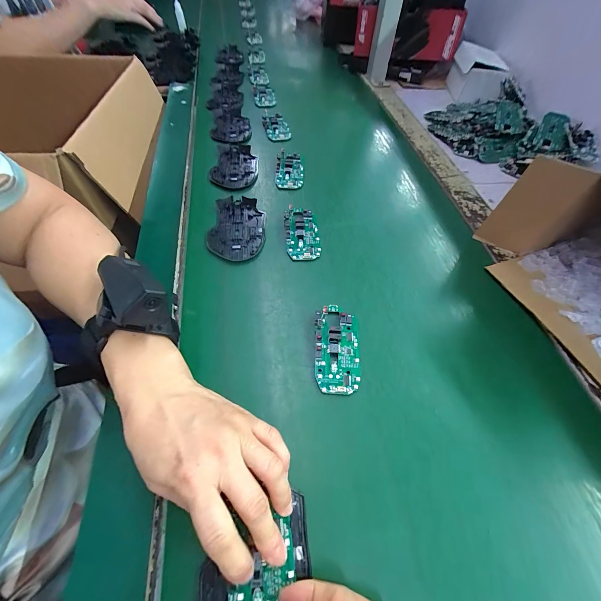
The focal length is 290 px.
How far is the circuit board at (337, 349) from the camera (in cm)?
30.1
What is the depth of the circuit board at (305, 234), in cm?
38.7
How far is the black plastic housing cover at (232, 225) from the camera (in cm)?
39.7
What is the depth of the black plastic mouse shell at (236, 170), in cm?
47.1
